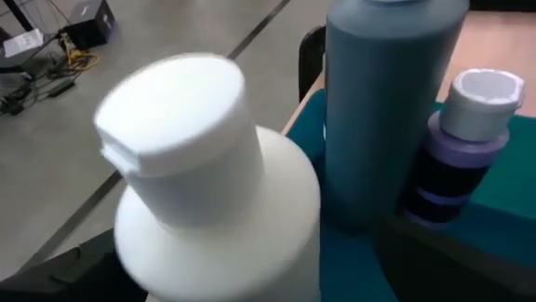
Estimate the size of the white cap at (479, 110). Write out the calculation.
Physical size: about 3.2 cm
Endpoints: (469, 140), (495, 70)
Size in pixels = sqrt((495 - 469)^2 + (140 - 70)^2) = 75 px
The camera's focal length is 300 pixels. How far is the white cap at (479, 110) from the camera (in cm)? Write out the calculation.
Distance from the camera = focal length * physical size / size in pixels = 300 * 3.2 / 75 = 12.8 cm
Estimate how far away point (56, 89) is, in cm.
216.0
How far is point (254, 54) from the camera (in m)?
1.99
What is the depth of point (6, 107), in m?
2.07
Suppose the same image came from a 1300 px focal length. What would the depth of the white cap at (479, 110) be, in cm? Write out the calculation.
Distance from the camera = focal length * physical size / size in pixels = 1300 * 3.2 / 75 = 55.5 cm
